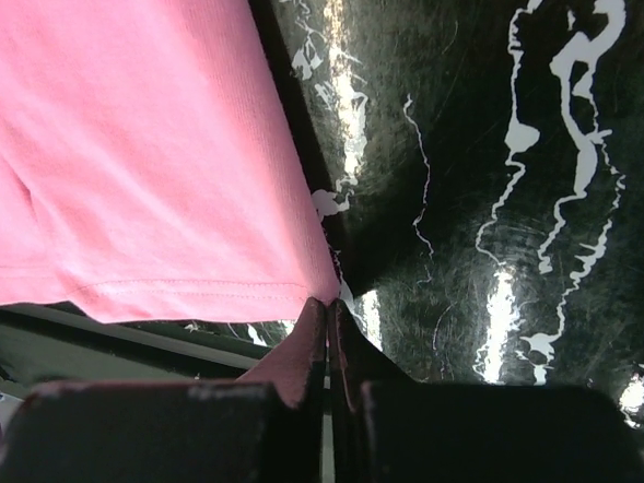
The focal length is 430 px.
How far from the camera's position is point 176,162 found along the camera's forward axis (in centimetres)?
13.6

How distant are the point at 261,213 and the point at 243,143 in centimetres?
2.4

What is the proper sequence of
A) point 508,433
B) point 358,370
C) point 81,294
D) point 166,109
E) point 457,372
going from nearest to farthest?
point 508,433 < point 358,370 < point 166,109 < point 457,372 < point 81,294

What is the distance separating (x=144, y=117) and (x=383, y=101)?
73 mm

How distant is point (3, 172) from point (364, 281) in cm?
14.5

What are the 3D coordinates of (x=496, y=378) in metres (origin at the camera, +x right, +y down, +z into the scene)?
(0.062, 0.049, 0.148)

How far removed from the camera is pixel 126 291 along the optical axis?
178 mm

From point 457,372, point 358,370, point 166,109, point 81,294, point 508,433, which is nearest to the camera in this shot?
point 508,433

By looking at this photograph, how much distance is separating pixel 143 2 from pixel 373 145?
66 mm

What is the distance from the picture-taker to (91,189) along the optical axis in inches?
6.07

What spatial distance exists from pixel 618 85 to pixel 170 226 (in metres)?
0.133

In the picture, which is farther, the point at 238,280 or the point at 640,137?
the point at 238,280

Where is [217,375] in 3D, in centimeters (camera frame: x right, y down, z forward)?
(-5.7, 7.3, 23.1)

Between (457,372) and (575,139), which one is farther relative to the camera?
(457,372)

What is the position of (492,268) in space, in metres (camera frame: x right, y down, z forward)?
(0.049, 0.008, 0.121)

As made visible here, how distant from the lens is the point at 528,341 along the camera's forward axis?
0.434ft

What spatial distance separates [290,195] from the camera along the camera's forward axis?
12.3 cm

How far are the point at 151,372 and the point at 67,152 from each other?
15.1 cm

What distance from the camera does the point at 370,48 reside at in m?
0.098

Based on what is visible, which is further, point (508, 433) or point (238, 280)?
point (238, 280)

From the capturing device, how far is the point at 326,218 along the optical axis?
5.24 inches

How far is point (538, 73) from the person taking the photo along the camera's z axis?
0.088 meters

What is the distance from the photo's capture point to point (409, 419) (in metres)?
0.032
